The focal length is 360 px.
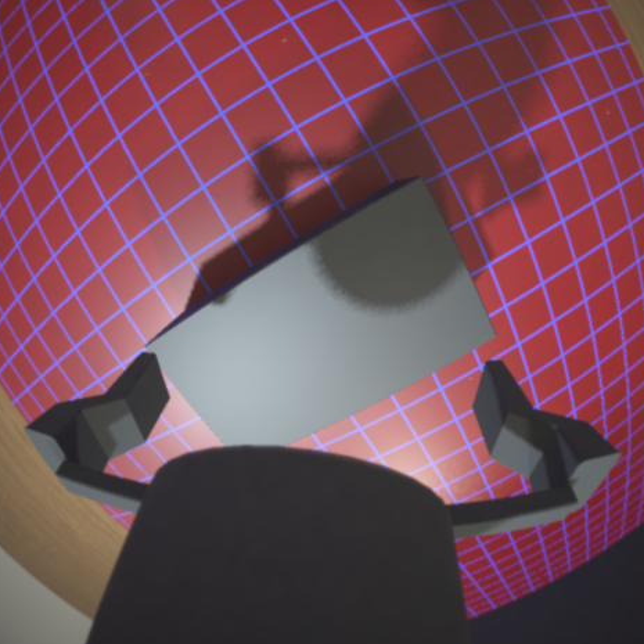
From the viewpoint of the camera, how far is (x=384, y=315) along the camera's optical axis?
152 millimetres

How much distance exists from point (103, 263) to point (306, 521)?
0.22 metres

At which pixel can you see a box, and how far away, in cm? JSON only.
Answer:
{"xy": [328, 323], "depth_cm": 15.4}

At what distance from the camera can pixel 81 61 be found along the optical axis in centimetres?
15.3

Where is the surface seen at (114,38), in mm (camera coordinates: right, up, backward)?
(-137, 179, -149)

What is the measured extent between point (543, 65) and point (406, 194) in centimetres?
15.2

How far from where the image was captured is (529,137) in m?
0.17

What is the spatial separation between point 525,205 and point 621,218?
89 mm

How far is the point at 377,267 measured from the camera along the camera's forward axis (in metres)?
0.14

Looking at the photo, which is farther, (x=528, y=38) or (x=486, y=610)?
(x=486, y=610)

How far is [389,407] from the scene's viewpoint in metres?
0.23

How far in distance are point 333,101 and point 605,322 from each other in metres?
0.25

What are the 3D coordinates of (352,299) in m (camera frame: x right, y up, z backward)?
(0.013, 0.009, -0.150)

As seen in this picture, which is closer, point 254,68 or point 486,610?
point 254,68

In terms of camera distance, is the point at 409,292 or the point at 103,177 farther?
the point at 103,177

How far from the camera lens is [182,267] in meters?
0.20

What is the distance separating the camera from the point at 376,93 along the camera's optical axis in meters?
0.17

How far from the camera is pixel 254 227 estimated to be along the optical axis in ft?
0.64
